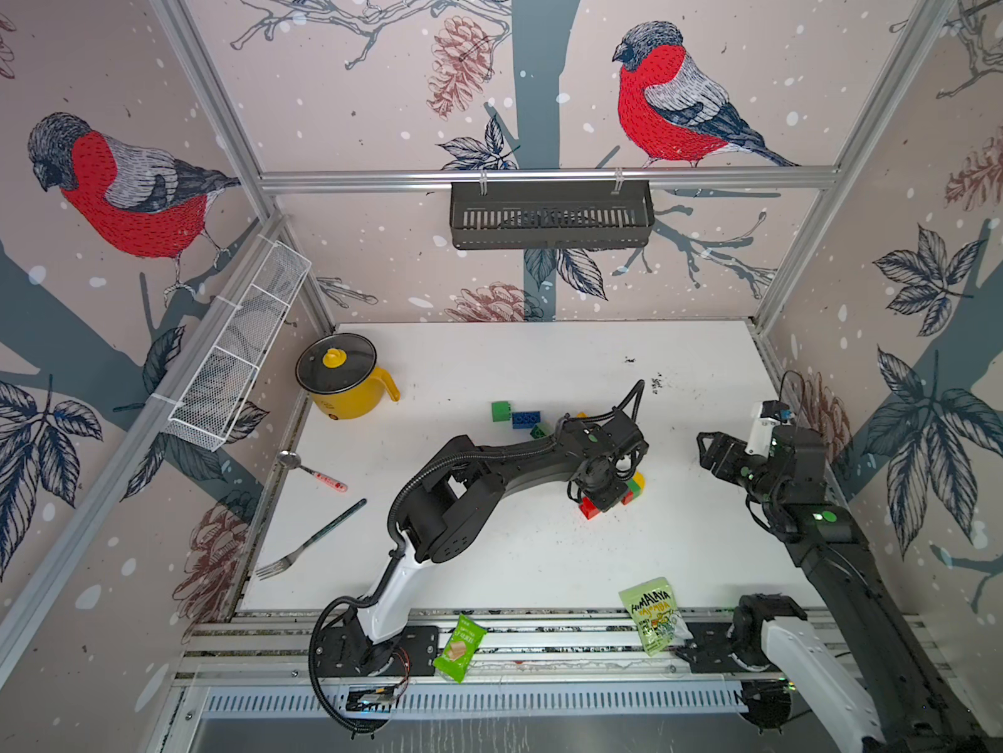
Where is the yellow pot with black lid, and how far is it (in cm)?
(340, 373), 100.8 cm
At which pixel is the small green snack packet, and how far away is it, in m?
(463, 642), 0.745 m
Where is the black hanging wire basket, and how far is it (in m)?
(484, 214), 0.955 m
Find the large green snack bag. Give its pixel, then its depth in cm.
(652, 605), 78.4 cm
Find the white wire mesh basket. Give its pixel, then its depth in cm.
(251, 328), 94.9 cm
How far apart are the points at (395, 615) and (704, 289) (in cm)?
102.7
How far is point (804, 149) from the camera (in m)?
0.913
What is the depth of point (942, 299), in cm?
69.1
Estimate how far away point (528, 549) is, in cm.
85.9
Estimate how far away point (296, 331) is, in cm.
113.9
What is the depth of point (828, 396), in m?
0.994
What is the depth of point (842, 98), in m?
0.847
